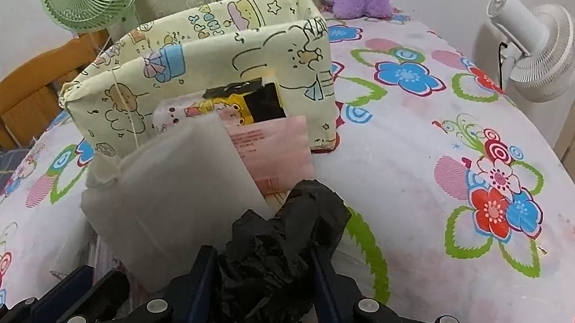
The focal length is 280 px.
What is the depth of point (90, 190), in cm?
12.0
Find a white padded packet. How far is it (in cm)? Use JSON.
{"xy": [175, 200], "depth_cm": 11.9}
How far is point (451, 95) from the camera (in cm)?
22.0
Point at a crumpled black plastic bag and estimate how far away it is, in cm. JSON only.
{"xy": [278, 257], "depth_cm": 10.0}
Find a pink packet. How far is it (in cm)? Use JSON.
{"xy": [273, 150], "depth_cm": 14.3}
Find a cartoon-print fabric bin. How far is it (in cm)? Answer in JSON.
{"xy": [202, 69], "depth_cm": 14.9}
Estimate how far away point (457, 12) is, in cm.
47.5
